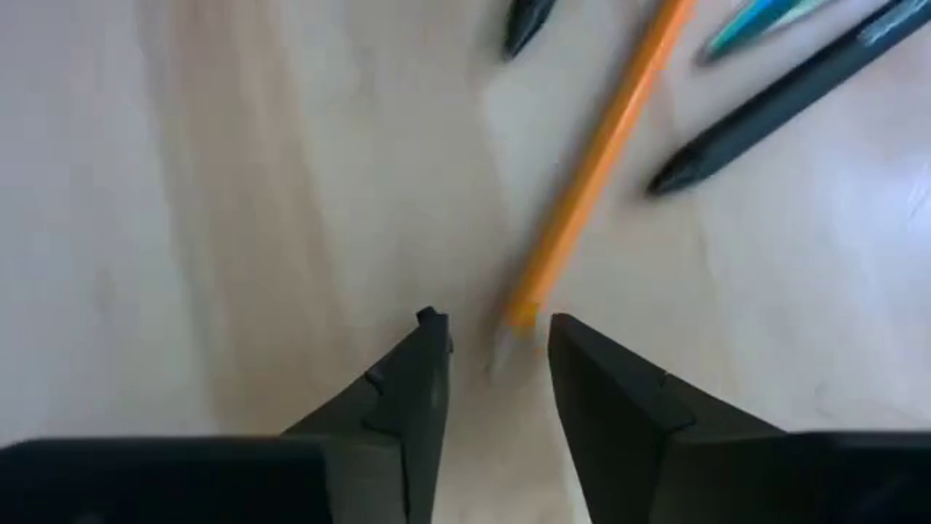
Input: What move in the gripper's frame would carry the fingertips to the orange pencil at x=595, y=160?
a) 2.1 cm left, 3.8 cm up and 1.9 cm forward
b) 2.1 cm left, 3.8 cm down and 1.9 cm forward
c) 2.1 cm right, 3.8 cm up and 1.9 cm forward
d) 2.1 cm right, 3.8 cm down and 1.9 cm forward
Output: c) 2.1 cm right, 3.8 cm up and 1.9 cm forward
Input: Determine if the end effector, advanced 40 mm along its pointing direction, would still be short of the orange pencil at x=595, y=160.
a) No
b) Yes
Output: a) No
